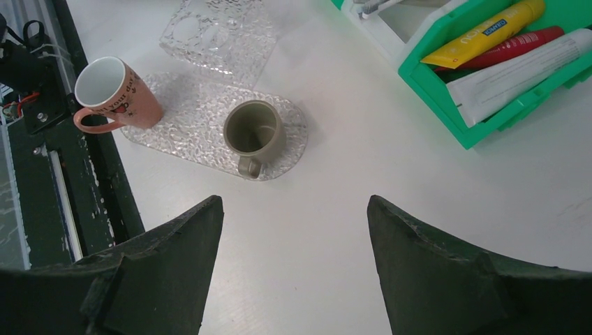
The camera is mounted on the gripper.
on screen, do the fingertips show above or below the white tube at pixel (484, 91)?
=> below
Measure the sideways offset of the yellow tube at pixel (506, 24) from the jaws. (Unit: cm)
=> right: 22.2 cm
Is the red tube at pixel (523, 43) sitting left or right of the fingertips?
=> right
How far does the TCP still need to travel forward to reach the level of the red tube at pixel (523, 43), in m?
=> roughly 0.229 m
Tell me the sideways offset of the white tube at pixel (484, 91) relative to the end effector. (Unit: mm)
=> right: 184 mm
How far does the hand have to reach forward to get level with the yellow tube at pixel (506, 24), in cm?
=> roughly 23.5 cm
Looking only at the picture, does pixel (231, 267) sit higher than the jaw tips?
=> no
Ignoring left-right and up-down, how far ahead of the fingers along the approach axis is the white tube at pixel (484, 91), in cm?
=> roughly 16.1 cm
